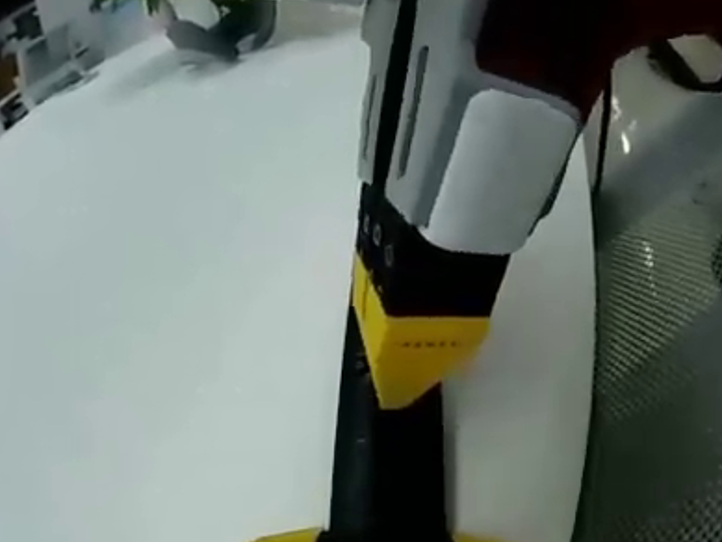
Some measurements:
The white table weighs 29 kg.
which is deeper the spot at pixel (359, 424) or the spot at pixel (162, 192)
=> The spot at pixel (162, 192)
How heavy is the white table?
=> 29 kg
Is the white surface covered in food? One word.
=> No
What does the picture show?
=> A grey, black and yellow device is held over a white surface with a curved edge, with a textured grey area to the right and some greenery at the top.
Hey, which is nearer the camera, the white worktop @ (93, 344) or the point @ (383, 483)?
=> The point @ (383, 483)
